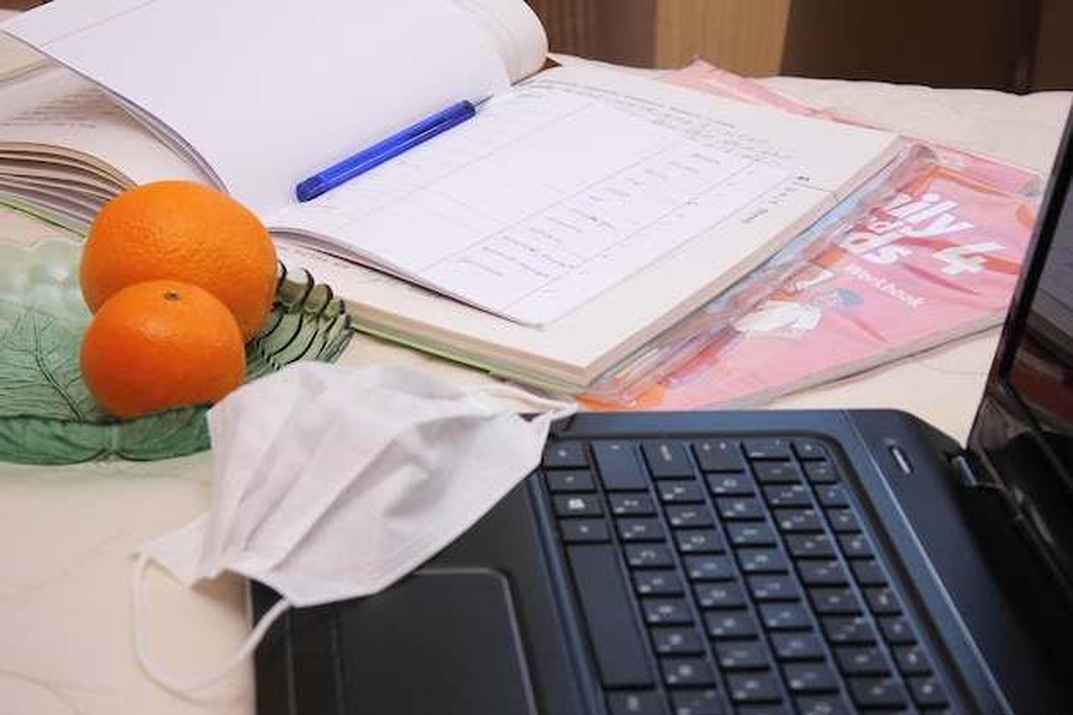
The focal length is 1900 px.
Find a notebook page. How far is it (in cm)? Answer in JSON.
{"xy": [537, 206], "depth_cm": 78.0}
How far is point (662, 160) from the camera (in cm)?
81.8
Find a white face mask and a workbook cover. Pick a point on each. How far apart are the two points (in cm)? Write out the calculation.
White face mask: pixel (343, 482), depth ≈ 58.3 cm
Workbook cover: pixel (847, 280), depth ≈ 75.6 cm
Difference across the image ≈ 19.5 cm
Depth difference = 75.6 - 58.3 = 17.3 cm
Total distance = sqrt(difference across the image^2 + depth difference^2) = sqrt(19.5^2 + 17.3^2) = 26.1 cm
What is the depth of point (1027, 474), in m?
0.61
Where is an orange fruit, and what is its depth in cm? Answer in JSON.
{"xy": [182, 247], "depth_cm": 66.2}
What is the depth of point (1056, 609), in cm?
57.5
